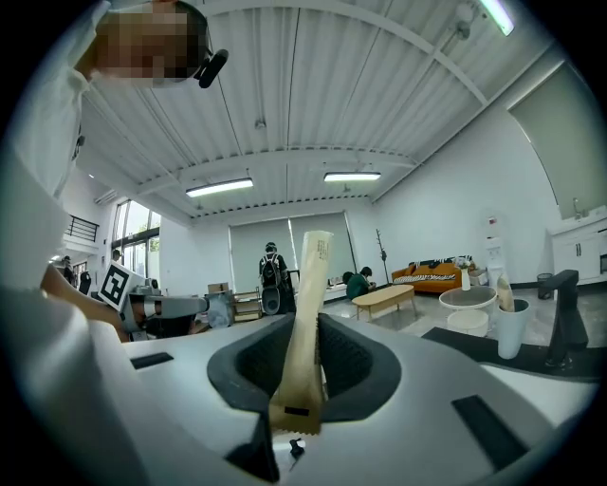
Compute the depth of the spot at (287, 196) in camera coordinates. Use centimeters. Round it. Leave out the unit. 360
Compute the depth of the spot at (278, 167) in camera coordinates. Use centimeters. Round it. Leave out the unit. 245
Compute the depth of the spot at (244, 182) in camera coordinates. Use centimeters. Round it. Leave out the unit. 213
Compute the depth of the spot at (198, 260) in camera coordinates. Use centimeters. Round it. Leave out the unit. 346
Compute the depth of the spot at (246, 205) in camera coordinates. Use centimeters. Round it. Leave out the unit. 364
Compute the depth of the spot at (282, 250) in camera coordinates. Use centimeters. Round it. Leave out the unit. 399
